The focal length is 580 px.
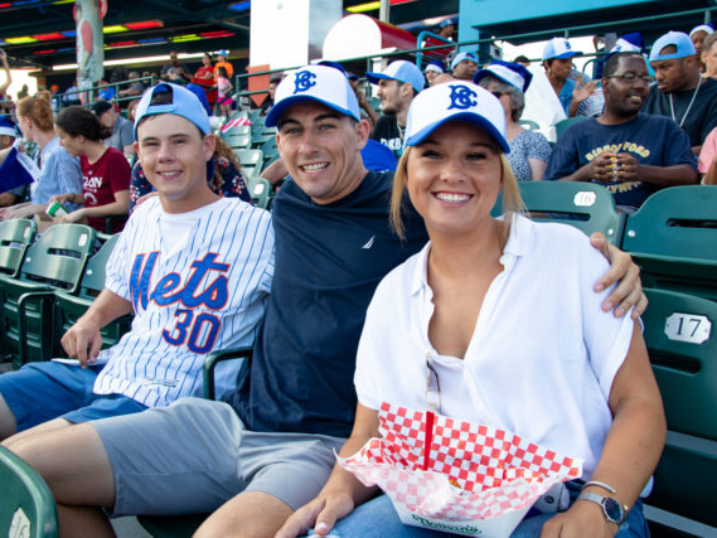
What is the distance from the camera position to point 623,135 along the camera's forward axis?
3171 millimetres

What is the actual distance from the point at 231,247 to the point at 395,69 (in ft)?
11.0

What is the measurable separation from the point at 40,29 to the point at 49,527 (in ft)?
98.3

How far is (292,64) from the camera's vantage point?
515 inches

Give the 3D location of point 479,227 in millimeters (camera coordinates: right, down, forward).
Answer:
(285, -98, 1354)

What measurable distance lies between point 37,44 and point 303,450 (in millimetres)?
34576

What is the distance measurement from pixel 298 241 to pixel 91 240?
5.63ft

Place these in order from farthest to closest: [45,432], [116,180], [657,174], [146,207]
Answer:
[116,180]
[657,174]
[146,207]
[45,432]

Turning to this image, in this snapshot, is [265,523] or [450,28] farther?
[450,28]

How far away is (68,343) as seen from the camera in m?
2.10

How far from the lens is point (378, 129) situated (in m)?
4.81

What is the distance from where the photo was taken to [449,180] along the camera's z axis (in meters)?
1.32

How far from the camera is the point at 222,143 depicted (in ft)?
10.9

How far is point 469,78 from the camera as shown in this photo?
18.8 ft

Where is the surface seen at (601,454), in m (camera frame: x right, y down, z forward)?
(0.50, 0.38, 1.17)

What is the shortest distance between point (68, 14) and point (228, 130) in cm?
2045

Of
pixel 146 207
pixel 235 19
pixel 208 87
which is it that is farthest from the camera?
pixel 235 19

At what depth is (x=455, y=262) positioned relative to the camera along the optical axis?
1.38m

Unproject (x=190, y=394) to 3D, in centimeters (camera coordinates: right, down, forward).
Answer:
(-55, 41, 190)

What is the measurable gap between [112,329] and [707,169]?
10.4ft

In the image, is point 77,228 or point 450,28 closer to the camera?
point 77,228

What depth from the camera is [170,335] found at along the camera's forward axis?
1.99 m

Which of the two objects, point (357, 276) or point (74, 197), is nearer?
point (357, 276)
